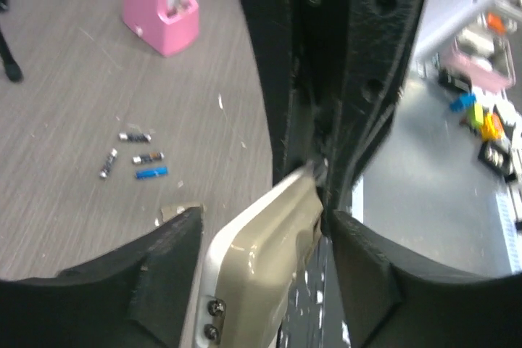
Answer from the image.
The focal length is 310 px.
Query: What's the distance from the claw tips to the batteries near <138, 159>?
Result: ~353 mm
